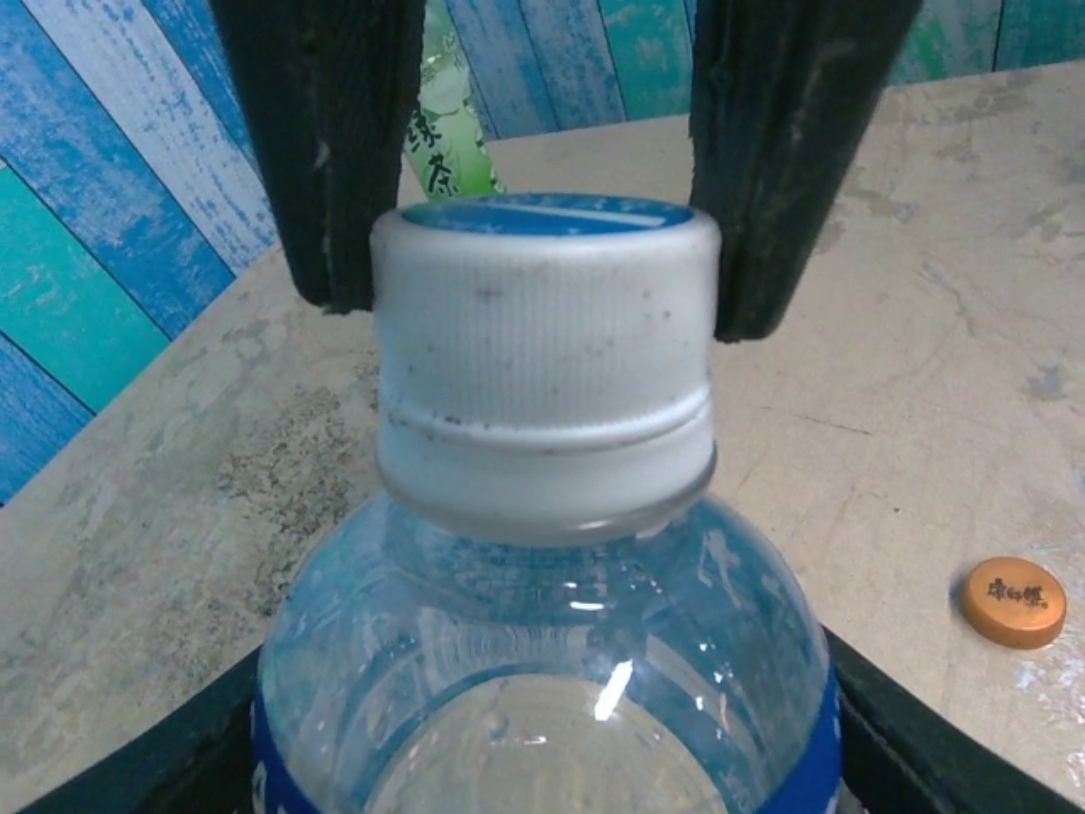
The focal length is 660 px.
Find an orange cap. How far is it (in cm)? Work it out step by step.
Pixel: (1014, 601)
Opposite edges: (999, 645), (1027, 559)
Apparent size = sqrt((1027 - 999)^2 + (645 - 559)^2) = 90 px
True size ≈ 3.2 cm
Depth = focal length * true size / apparent size = 660 * 3.2 / 90 = 23.5 cm
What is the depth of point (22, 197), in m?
0.510
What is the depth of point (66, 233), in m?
0.538
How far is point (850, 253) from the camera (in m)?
0.397
